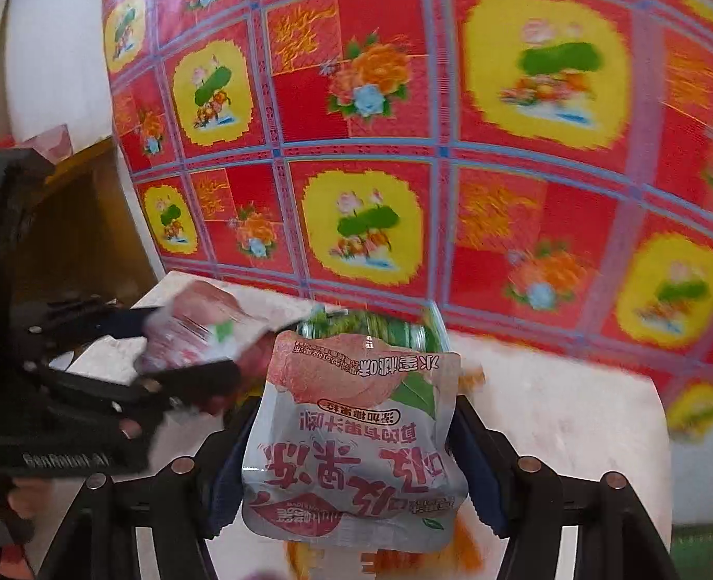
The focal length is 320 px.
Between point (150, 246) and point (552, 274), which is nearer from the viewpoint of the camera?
point (552, 274)

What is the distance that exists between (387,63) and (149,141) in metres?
0.316

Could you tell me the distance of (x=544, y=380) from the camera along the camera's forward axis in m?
0.218

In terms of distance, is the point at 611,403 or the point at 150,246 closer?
the point at 611,403

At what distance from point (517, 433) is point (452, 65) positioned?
254 millimetres

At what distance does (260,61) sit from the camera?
0.215 metres

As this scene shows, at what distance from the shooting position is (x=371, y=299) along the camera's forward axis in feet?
1.058

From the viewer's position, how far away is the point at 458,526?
0.463 feet

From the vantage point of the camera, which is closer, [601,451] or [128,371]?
[601,451]

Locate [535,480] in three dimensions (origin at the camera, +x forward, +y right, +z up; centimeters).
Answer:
(5.9, 4.4, -4.6)

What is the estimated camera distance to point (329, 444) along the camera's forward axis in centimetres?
8.0

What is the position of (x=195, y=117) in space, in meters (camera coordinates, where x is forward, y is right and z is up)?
(0.273, -0.169, 0.186)

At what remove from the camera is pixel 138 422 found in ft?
0.275

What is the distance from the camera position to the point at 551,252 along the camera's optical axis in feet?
0.705

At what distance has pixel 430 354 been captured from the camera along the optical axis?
0.105m

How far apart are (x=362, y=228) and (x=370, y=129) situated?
0.295 feet

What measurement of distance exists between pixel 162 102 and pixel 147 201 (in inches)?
6.65

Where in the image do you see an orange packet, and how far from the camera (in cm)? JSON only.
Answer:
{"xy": [462, 546], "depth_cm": 13.0}
